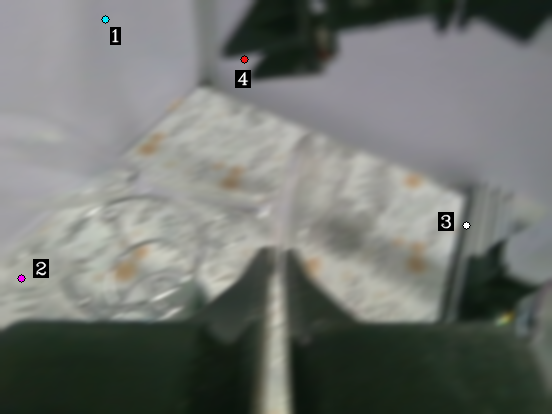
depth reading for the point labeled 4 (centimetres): 88.6
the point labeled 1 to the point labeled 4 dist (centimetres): 34.4
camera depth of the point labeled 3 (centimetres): 74.9
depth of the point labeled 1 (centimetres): 62.0
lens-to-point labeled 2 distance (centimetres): 59.7
